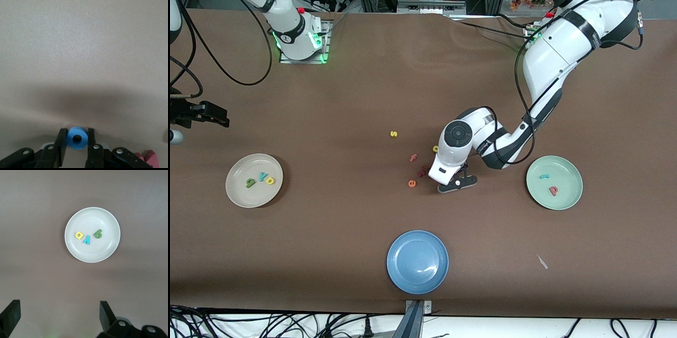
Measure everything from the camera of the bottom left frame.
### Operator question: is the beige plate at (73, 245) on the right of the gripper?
Yep

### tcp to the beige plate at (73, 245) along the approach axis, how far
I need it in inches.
13.8 in

